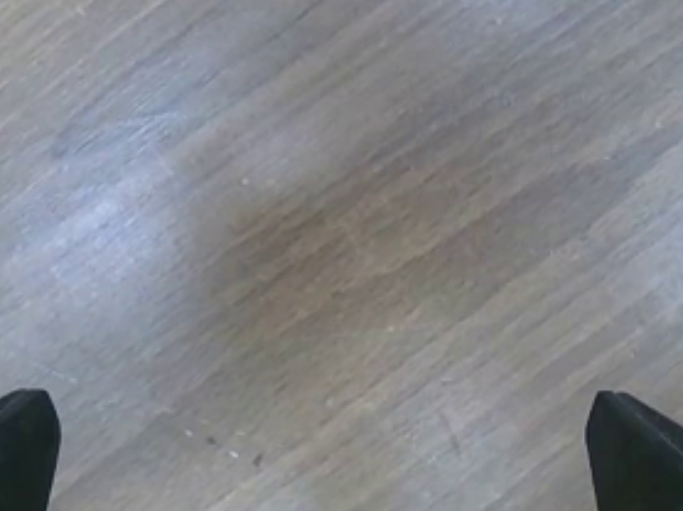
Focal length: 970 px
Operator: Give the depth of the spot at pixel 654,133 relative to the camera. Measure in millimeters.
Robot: 234 mm
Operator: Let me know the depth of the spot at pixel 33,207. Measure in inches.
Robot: 9.3 in
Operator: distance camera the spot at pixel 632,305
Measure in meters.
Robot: 0.240 m
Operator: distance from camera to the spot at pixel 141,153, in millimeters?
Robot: 234 mm
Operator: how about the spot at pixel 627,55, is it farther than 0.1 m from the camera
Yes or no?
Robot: yes
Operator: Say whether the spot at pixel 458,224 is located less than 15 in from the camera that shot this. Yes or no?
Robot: yes
